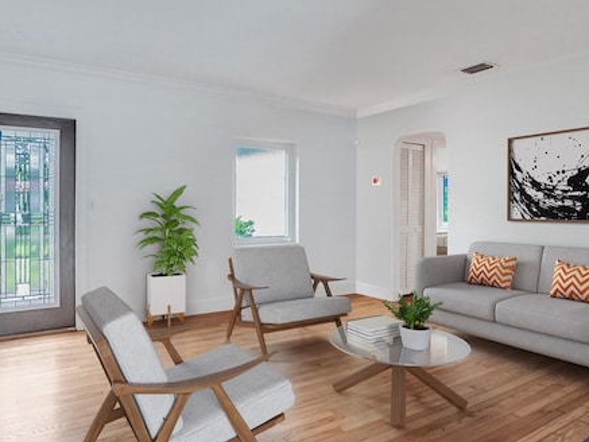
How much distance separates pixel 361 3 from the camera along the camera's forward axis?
123 inches

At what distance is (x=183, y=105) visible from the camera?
506cm

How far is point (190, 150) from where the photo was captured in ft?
16.8

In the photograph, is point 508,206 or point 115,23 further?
point 508,206

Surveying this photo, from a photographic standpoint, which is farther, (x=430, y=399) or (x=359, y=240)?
(x=359, y=240)

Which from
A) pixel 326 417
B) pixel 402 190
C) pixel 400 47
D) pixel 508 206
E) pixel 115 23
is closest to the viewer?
pixel 326 417

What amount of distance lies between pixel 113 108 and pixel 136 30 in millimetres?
1325

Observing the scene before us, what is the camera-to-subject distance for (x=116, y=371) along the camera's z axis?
1.77 meters

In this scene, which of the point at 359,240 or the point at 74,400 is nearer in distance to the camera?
the point at 74,400

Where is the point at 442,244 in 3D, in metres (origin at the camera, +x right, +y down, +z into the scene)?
(2.46, 0.38, 7.69)

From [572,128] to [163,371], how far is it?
425 cm

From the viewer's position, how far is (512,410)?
3.00 meters

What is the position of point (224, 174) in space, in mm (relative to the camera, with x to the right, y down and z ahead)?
(-870, -577, 5395)

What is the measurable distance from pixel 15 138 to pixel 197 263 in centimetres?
232

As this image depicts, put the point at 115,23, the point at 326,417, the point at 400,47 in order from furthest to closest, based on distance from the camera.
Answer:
the point at 400,47 → the point at 115,23 → the point at 326,417

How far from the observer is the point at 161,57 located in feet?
13.7

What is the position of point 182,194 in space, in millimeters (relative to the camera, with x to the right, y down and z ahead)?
(-1311, -311, 5093)

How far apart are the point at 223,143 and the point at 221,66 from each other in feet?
3.61

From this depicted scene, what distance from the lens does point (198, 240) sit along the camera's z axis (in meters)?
5.22

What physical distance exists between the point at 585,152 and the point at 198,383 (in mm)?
4082

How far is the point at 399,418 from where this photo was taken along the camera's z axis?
2736 mm

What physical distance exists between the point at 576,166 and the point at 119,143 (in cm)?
451

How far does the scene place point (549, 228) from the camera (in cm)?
453
